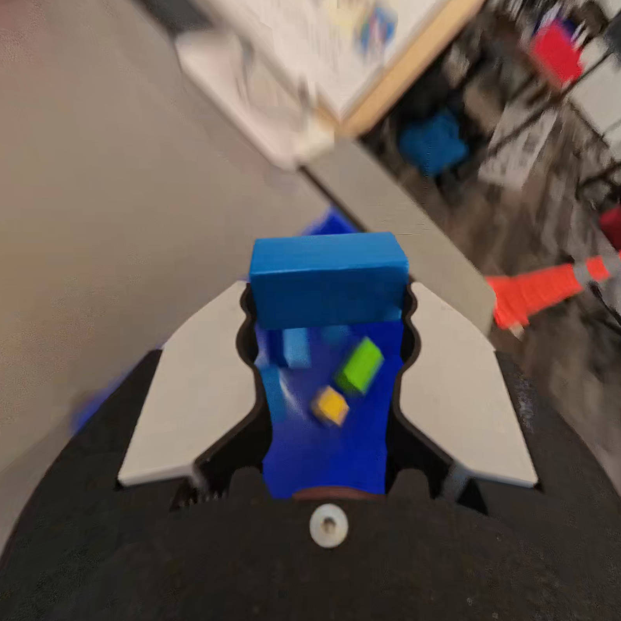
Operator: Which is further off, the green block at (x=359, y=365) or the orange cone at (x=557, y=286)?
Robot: That would be the orange cone.
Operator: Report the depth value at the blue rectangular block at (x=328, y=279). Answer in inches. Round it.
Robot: The blue rectangular block at (x=328, y=279) sits about 5 in away.
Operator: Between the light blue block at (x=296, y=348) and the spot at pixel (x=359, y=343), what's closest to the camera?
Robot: Should be the light blue block at (x=296, y=348).
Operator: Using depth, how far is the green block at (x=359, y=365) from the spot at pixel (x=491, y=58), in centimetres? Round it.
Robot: It's about 188 cm.
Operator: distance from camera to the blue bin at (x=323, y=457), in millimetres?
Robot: Somewhere near 343 mm.
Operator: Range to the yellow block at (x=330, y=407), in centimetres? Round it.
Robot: About 34 cm.
